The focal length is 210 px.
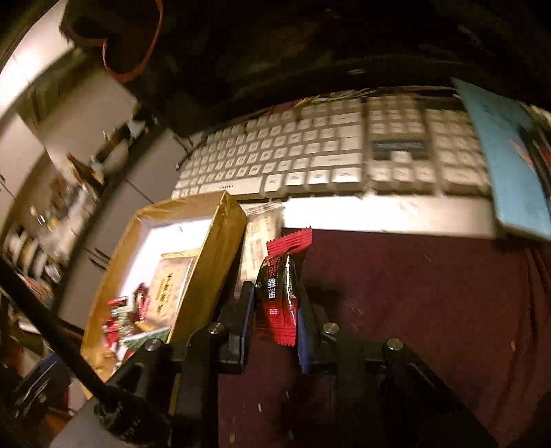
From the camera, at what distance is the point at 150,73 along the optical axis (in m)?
0.229

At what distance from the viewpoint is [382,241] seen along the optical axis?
149 millimetres

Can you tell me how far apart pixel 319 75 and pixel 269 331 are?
10.50 inches

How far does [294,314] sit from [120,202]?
102.9 cm

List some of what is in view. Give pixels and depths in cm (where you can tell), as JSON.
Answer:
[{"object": "pale cracker packet", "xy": [260, 237], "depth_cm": 20.0}, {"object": "box wall", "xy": [213, 262], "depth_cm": 18.8}, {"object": "dark red cloth", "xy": [412, 292], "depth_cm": 11.9}, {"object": "blue booklet", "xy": [507, 164]}]

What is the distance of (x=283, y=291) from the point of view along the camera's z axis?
0.344ft

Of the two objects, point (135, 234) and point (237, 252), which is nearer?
point (237, 252)

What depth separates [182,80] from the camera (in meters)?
0.243

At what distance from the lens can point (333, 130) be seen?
0.654 ft

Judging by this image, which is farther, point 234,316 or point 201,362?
point 234,316

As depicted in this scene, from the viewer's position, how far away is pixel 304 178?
0.640ft

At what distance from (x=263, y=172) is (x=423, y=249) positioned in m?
0.174

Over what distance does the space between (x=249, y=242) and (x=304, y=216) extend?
0.058 metres

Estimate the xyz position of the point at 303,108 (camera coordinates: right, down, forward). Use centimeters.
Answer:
(3.7, -15.9, 23.6)

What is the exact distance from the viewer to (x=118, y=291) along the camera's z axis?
27.9 centimetres

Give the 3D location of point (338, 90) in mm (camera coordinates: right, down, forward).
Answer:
(80, -178, 214)

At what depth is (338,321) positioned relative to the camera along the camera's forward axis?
0.134m

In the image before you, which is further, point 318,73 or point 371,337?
point 318,73
